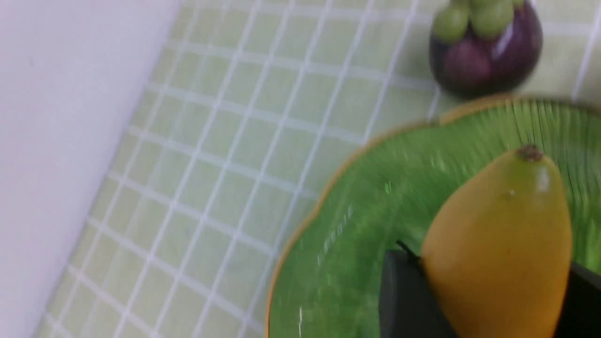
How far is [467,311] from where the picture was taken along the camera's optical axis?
8.4 centimetres

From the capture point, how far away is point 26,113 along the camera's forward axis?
38.7 cm

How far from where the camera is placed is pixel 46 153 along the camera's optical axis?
417 millimetres

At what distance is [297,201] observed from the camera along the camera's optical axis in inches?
12.85

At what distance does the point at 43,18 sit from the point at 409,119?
325 mm

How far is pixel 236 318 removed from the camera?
12.32 inches

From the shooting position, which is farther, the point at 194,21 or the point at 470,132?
the point at 194,21

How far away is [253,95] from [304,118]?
6.2 cm

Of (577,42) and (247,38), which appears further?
(247,38)

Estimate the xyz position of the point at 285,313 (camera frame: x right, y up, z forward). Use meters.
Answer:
(-0.011, -0.083, 0.253)

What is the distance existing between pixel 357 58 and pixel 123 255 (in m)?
0.274

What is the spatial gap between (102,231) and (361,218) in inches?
11.33

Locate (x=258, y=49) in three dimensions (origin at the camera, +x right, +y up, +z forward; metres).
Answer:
(-0.043, 0.118, 0.400)

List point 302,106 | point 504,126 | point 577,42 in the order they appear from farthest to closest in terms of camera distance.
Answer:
point 302,106
point 577,42
point 504,126

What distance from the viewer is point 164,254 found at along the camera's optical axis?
0.371m

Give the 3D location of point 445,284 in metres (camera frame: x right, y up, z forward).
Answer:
(0.029, -0.023, 0.087)

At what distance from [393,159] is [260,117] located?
0.164m

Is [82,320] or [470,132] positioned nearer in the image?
[470,132]

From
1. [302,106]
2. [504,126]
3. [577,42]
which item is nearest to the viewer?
[504,126]

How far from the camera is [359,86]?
13.21 inches

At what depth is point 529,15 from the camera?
0.222m

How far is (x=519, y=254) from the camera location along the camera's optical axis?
3.14 inches

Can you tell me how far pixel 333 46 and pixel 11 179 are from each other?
0.319 metres
